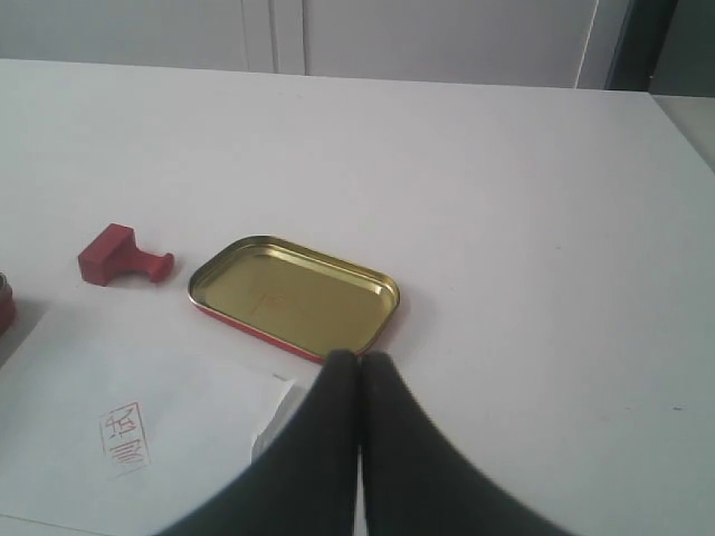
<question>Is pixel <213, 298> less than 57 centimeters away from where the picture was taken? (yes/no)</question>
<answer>Yes.</answer>
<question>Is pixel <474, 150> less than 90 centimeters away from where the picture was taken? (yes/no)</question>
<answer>Yes.</answer>
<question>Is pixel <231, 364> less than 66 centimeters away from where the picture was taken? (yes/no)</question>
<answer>Yes.</answer>
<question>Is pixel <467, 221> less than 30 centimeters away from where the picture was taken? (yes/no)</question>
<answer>No.</answer>
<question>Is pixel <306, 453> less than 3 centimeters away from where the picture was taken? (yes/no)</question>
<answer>No.</answer>
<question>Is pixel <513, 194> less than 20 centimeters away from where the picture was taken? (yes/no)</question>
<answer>No.</answer>
